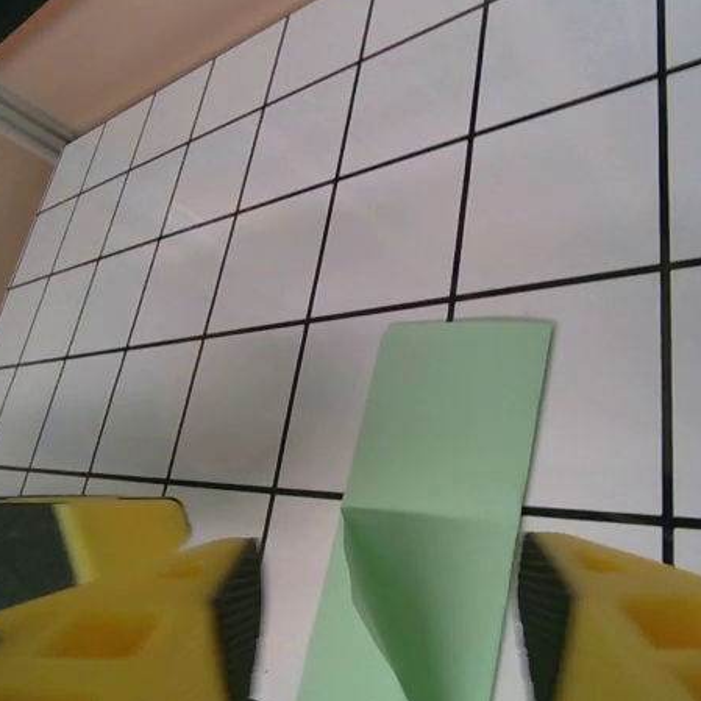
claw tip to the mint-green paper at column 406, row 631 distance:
18.8 centimeters
